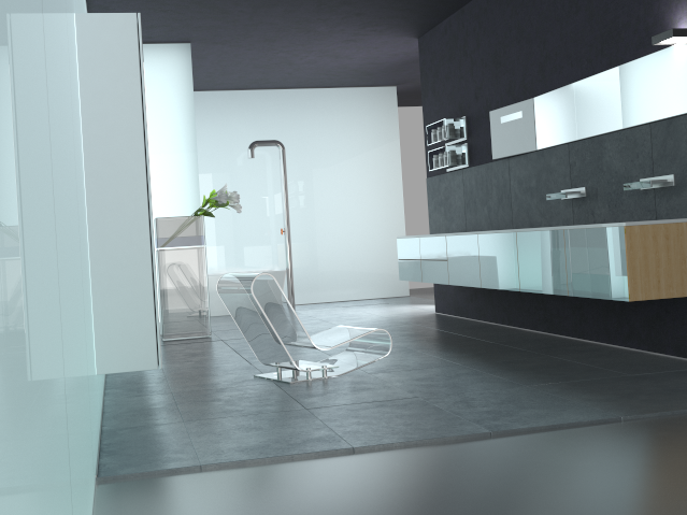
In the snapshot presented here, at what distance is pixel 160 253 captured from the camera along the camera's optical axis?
11501mm

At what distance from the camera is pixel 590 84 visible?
332 inches

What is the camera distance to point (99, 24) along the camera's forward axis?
582cm

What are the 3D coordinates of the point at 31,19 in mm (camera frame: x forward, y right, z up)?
(2257, -744, 567)

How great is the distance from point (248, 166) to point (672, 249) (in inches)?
414

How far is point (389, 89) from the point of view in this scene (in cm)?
1697

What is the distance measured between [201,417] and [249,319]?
58.8 inches

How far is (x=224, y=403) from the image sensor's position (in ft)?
21.8

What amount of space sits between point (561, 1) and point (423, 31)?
388 centimetres

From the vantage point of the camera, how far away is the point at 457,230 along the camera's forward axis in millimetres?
12026

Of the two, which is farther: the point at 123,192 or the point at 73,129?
the point at 123,192

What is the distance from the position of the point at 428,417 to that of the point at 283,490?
5.21 feet

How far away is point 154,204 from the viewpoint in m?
12.3

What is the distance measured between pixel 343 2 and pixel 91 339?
6501 millimetres

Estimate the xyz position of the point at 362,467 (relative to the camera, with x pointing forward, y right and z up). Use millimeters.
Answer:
(4652, 94, -1015)

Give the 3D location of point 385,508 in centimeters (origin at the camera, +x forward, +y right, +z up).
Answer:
(393, 17, -102)

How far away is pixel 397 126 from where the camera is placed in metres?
17.0

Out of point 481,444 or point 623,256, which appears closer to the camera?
point 481,444

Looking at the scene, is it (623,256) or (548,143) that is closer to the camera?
(623,256)

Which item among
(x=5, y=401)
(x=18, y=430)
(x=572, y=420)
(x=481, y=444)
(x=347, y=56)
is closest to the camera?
(x=5, y=401)

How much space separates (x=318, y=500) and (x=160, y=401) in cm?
308

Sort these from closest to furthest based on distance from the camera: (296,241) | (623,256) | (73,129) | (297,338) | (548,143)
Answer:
(73,129), (623,256), (297,338), (548,143), (296,241)

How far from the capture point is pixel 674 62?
716 cm
